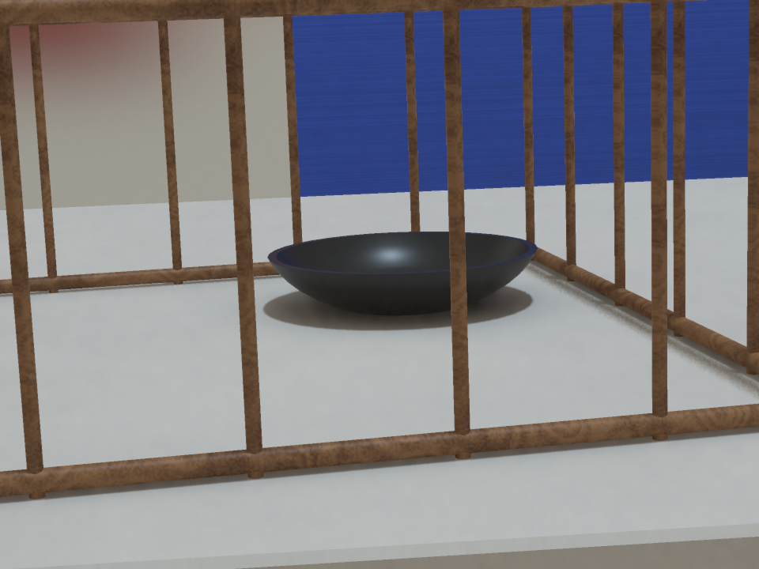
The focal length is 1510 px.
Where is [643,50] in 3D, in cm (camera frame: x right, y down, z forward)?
(25.4, -22.5, 144.9)

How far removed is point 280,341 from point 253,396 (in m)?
0.146

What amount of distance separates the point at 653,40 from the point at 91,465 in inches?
6.21

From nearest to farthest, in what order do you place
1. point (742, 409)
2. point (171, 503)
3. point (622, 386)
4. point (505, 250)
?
point (171, 503) → point (742, 409) → point (622, 386) → point (505, 250)

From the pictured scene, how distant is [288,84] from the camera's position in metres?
0.590

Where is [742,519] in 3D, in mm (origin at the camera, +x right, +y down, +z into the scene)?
(72, 47, 301)

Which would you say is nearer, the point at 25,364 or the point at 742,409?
the point at 25,364

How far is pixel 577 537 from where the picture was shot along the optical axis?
0.295 metres

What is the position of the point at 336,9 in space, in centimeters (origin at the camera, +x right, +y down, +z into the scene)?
(-0.9, -5.9, 32.5)

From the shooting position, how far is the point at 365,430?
37.5cm

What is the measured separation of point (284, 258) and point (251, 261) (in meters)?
0.212

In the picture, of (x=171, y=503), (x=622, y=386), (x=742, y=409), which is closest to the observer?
(x=171, y=503)

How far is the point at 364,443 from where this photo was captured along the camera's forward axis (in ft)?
1.124

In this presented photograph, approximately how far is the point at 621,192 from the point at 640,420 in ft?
0.560

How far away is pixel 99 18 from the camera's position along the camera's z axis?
1.036 ft

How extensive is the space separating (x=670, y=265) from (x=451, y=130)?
0.920 feet

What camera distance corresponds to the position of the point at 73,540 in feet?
0.993

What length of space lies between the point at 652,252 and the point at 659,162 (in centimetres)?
2.1

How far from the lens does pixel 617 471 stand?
1.098 feet

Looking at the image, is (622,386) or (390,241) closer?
(622,386)

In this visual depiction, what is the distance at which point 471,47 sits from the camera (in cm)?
143.6

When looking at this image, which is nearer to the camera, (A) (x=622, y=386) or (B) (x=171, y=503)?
(B) (x=171, y=503)

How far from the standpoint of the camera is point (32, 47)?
22.38 inches
